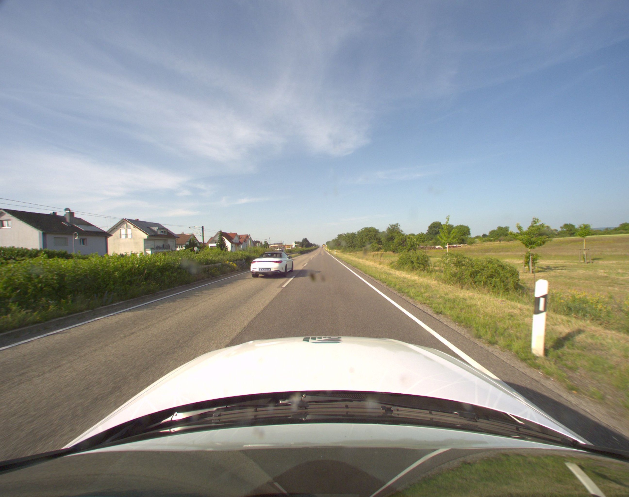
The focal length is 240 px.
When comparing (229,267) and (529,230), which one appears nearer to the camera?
(229,267)

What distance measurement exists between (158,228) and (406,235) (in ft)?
197

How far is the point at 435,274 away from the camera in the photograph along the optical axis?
51.0ft

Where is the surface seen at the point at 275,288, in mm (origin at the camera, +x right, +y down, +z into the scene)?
(-1697, 1562, 9085)

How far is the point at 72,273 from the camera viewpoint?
6439 millimetres

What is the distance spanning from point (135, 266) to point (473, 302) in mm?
10750

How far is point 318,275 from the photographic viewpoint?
13001 mm

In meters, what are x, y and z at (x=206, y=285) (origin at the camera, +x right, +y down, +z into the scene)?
(-4.78, 1.62, 9.99)

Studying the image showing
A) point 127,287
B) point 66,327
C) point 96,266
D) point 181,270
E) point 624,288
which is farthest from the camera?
point 624,288

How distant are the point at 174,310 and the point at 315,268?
12313 millimetres

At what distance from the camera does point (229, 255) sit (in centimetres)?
1719

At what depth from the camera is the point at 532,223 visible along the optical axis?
17.3 meters

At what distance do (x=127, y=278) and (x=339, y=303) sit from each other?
260 inches

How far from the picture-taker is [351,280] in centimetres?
1093

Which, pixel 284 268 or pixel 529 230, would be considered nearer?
pixel 284 268

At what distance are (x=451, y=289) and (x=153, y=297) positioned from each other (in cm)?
1082

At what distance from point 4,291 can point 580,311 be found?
1383 cm

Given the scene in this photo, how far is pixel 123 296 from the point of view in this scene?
6.78 meters

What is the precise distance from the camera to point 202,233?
46.0 meters

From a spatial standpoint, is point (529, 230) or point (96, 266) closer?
point (96, 266)

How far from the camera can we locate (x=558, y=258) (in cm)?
2868

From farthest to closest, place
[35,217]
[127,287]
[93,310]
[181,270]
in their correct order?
[35,217] > [181,270] > [127,287] > [93,310]

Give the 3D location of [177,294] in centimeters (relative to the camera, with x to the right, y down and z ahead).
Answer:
(-492, 162, 815)
